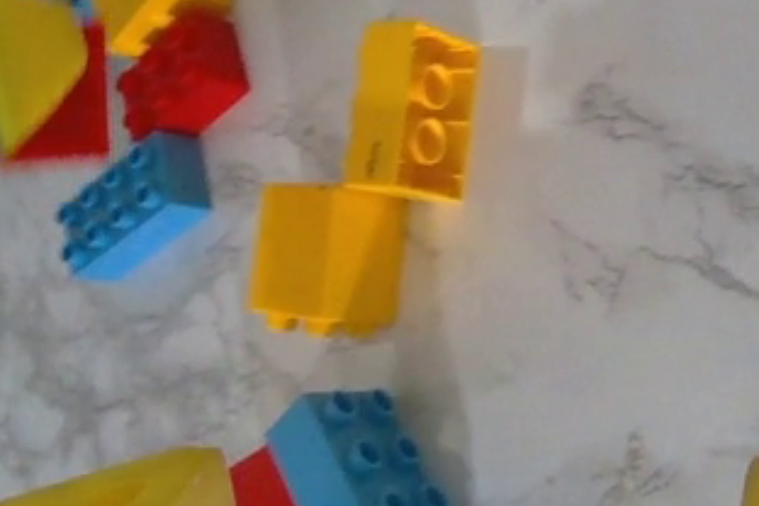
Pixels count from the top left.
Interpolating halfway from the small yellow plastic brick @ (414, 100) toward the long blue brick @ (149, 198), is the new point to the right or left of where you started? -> Left.
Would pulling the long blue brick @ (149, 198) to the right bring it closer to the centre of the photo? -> Yes.
